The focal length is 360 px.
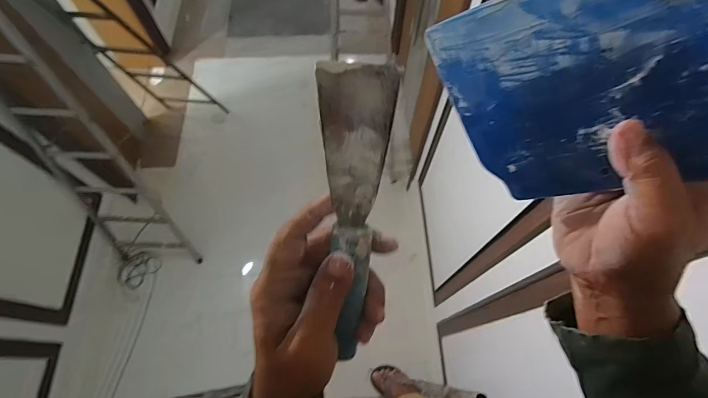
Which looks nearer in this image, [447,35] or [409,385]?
[447,35]

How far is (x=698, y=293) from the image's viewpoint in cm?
56.9

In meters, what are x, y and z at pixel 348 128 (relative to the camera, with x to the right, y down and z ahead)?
(-0.003, -0.039, 0.200)

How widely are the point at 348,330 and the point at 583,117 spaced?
19.5cm

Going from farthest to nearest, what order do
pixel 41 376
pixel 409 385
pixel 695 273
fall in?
1. pixel 41 376
2. pixel 409 385
3. pixel 695 273

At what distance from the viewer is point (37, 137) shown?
2096 mm

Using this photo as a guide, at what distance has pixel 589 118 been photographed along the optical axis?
214mm

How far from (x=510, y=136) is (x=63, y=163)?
9.183ft

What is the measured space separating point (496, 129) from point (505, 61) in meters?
0.04

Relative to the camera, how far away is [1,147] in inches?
75.76

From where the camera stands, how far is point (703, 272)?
0.57m

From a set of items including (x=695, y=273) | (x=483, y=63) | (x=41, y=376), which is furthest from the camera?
(x=41, y=376)

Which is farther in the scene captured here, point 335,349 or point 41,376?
point 41,376

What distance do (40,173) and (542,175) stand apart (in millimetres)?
2723

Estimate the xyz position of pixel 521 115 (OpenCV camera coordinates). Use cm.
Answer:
(10.7, -5.4, 23.4)

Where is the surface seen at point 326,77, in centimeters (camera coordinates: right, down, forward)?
(-1.4, -6.3, 18.9)

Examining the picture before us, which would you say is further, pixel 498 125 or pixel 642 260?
pixel 498 125

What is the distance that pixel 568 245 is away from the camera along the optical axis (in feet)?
0.81

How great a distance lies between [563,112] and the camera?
8.66 inches

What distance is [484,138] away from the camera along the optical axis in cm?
25.0

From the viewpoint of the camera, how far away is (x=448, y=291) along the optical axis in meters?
2.33

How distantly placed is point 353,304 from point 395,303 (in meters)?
2.53

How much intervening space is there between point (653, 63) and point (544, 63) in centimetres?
5.2
